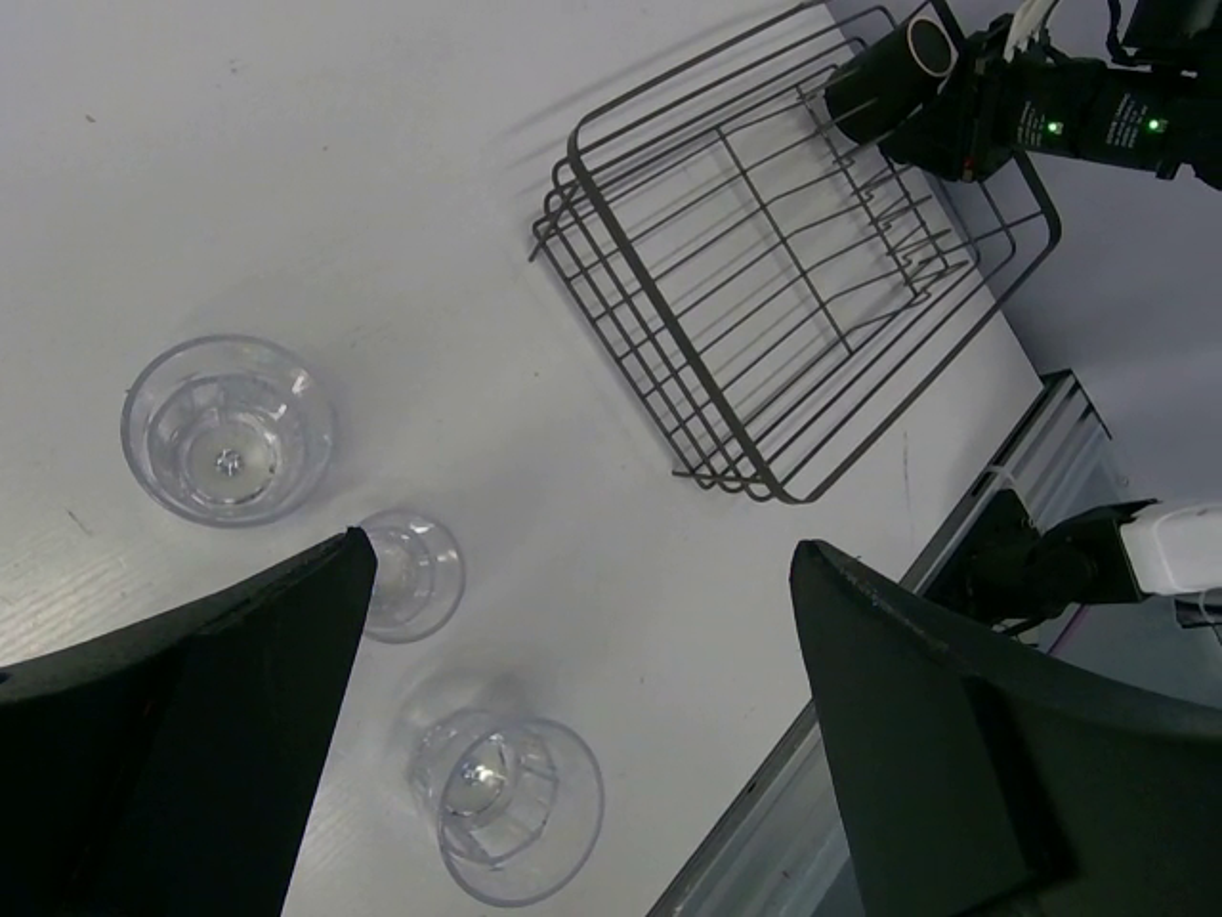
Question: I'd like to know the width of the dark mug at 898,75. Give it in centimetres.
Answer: ~6.4cm

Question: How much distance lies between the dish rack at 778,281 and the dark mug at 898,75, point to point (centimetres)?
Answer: ~17.8cm

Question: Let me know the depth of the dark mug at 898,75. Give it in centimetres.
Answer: ~56.9cm

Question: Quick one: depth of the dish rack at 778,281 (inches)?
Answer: ~23.6in

